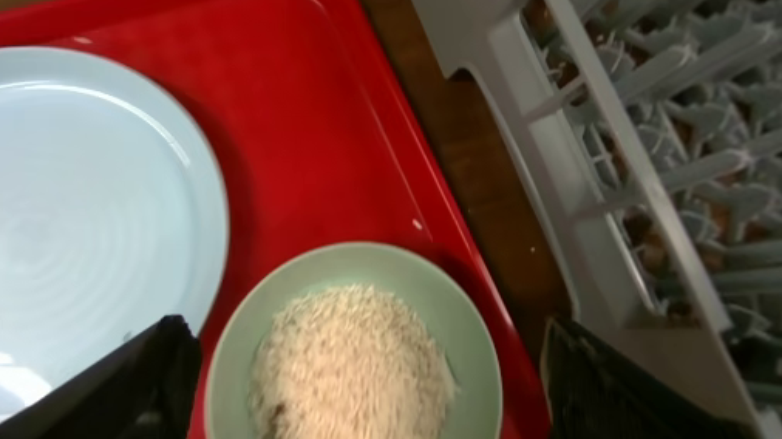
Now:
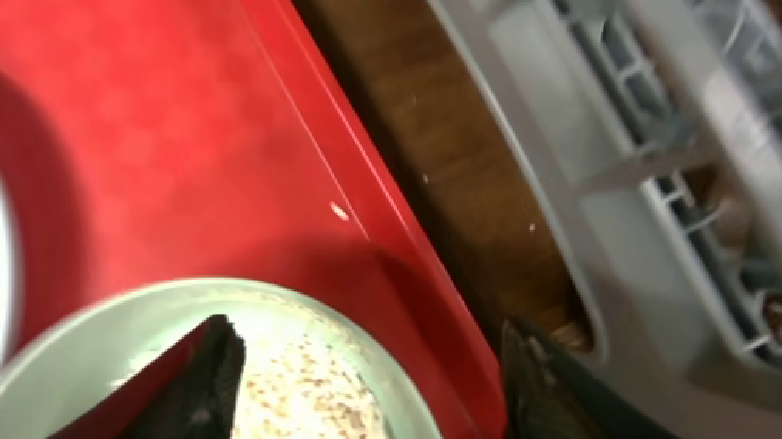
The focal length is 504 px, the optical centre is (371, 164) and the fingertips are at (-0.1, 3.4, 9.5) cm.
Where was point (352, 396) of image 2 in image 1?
[423, 339]
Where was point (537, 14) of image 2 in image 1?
[557, 122]
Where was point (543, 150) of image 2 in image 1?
[553, 196]
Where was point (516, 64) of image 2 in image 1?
[543, 146]
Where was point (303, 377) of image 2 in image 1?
[393, 323]
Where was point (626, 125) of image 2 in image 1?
[601, 185]
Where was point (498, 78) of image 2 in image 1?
[529, 152]
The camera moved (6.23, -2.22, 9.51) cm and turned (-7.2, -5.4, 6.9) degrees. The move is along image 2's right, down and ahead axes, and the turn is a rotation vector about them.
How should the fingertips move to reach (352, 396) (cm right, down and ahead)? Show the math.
In image 1: (423, 339)
Lens distortion: small
Corrected for the turn = (423, 339) rotated by (7.2, 5.4, -6.9) degrees = (486, 263)
Disparity in x = 486 − 352 = 134 px
Pixels from centre = 486 − 371 = 115 px
Depth = (focal length × move right − pixels from centre × move ahead) / disparity = (504 × 6.23 − 115 × 9.51) / 134 = (3139.92 − 1093.65) / 134 = 2046.27 / 134 = 15.3 cm
Right of the camera = (x − centre x) × depth / focal length = (352 − 371) × 15.3 / 504 = -0.6 cm
Down from the camera = (y − centre y) × depth / focal length = (396 − 164) × 15.3 / 504 = 7.0 cm
From the fingertips = (right, down, depth) − fingertips = (-0.6, 7.0, 15.3) − (-0.1, 3.4, 9.5) = (-0.5, 3.6, 5.8) cm
If I closed now, would that point be between the fingertips? no
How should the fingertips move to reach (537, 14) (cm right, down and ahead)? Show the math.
In image 1: (557, 122)
Lens distortion: small
Corrected for the turn = (557, 122) rotated by (7.2, 5.4, -6.9) degrees = (607, 28)
Disparity in x = 607 − 537 = 70 px
Pixels from centre = 607 − 371 = 236 px
Depth = (focal length × move right − pixels from centre × move ahead) / disparity = (504 × 6.23 − 236 × 9.51) / 70 = (3139.92 − 2244.36) / 70 = 895.56 / 70 = 12.8 cm
Right of the camera = (x − centre x) × depth / focal length = (537 − 371) × 12.8 / 504 = 4.2 cm
Down from the camera = (y − centre y) × depth / focal length = (14 − 164) × 12.8 / 504 = -3.8 cm
From the fingertips = (right, down, depth) − fingertips = (4.2, -3.8, 12.8) − (-0.1, 3.4, 9.5) = (4.3, -7.2, 3.3) cm
If I closed now, would that point be between the fingertips? no
